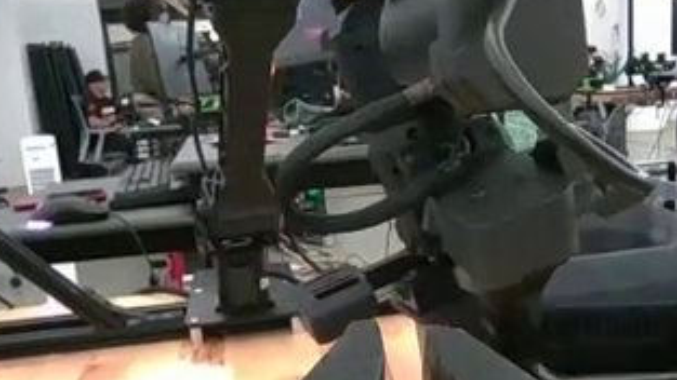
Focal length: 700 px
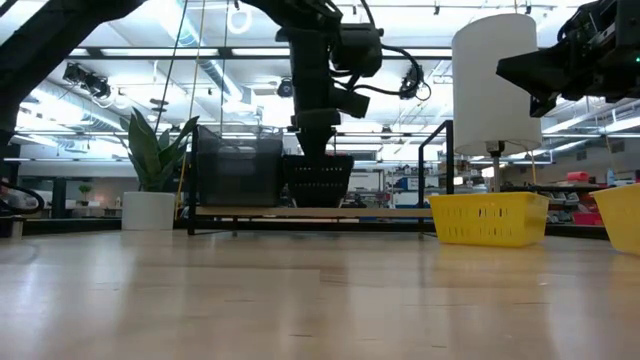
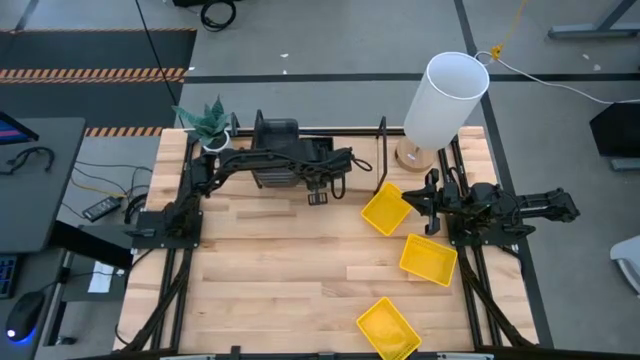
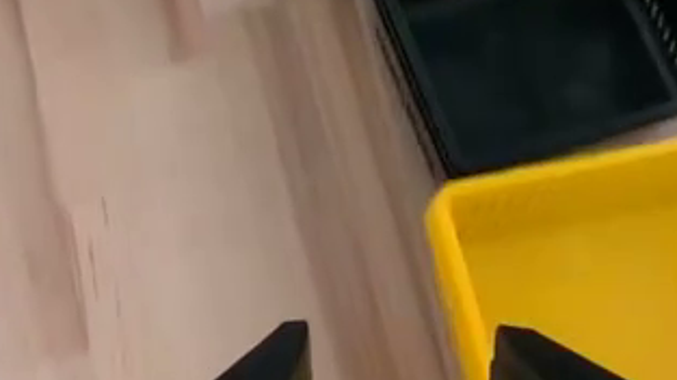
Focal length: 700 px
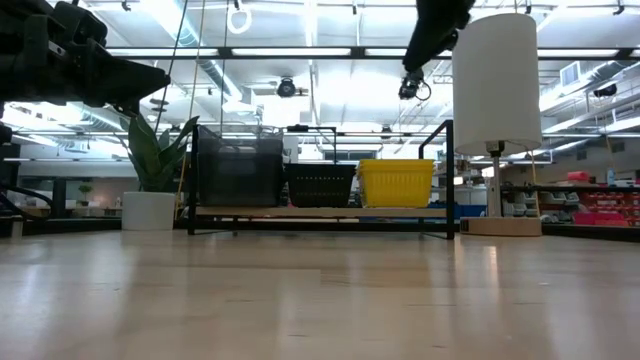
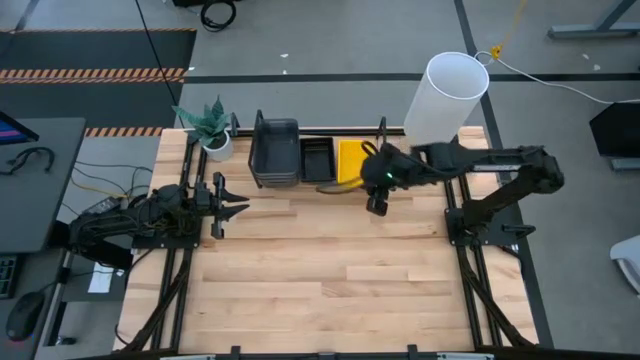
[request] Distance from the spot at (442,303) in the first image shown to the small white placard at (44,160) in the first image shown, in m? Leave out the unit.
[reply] 2.700
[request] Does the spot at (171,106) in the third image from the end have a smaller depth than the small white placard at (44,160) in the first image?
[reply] yes
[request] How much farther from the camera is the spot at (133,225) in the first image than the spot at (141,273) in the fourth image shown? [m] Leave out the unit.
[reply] 0.709
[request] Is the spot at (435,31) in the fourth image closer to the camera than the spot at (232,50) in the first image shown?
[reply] yes
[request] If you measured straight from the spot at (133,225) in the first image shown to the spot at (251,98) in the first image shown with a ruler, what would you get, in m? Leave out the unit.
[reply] 0.494
